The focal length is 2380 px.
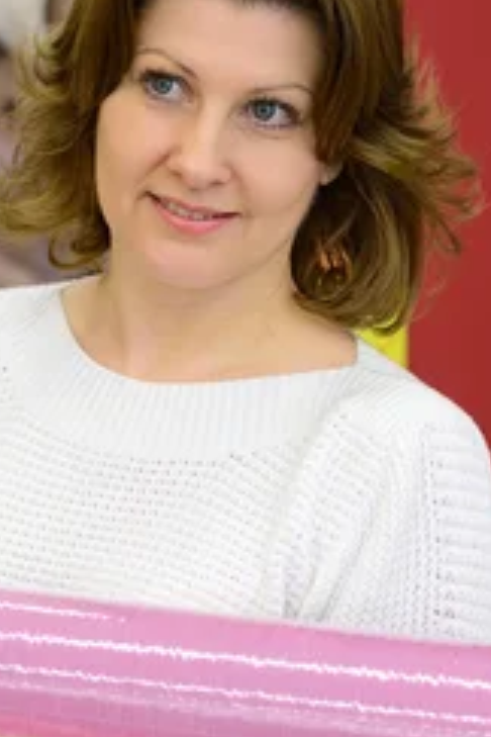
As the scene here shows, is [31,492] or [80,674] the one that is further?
[31,492]

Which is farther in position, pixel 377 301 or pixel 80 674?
pixel 377 301

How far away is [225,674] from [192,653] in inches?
0.9

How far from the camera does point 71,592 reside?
4.63ft

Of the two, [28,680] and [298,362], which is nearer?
[28,680]

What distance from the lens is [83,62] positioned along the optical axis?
1.51m

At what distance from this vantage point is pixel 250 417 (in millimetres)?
1456

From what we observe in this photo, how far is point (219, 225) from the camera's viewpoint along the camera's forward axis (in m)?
1.43

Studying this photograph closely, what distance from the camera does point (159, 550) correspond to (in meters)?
1.40

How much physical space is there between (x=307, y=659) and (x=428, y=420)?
0.23 metres

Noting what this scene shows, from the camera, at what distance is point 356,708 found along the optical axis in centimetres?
120

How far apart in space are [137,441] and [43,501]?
7 centimetres

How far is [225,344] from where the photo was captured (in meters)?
1.50

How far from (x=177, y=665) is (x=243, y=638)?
0.12ft

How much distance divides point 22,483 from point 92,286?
0.20m

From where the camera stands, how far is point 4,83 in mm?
3926

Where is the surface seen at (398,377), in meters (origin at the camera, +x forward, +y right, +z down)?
(1.48, 0.09, 0.01)

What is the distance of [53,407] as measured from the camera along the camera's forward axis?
5.00ft

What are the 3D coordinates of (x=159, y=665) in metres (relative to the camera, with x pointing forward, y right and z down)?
(1.23, -0.04, 0.15)

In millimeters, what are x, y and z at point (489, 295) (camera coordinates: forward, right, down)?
(2894, 295, -88)

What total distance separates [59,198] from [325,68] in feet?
1.07
